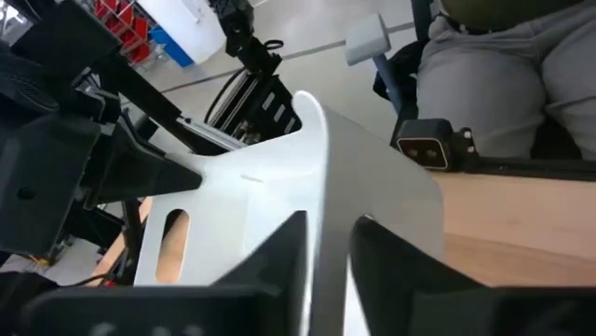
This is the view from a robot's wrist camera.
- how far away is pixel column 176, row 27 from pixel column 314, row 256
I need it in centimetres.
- Estimated: 424.2 cm.
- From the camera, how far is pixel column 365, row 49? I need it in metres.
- Roughly 0.478 m.
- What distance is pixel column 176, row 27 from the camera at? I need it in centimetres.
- It's roughly 363.6 cm from the lens.
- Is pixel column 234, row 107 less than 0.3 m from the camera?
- No.
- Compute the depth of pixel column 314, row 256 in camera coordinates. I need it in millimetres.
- 88 mm or so.
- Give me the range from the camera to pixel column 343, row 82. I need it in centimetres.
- Approximately 184.9 cm.
